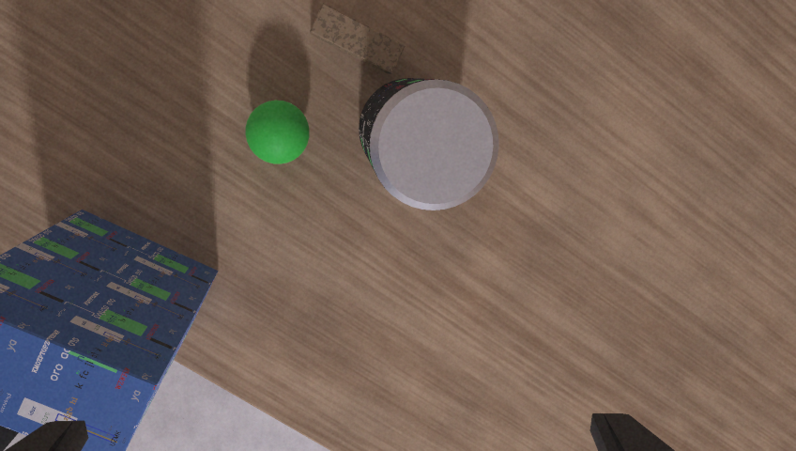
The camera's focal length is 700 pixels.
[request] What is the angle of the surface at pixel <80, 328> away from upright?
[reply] About 0 degrees.
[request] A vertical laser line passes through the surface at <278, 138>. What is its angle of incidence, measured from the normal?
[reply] About 8 degrees.
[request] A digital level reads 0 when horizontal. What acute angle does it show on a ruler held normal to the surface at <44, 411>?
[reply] About 90 degrees.
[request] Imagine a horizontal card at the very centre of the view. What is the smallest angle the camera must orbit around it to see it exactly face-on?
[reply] About 14 degrees.
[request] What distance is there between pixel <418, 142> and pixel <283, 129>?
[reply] About 0.109m.
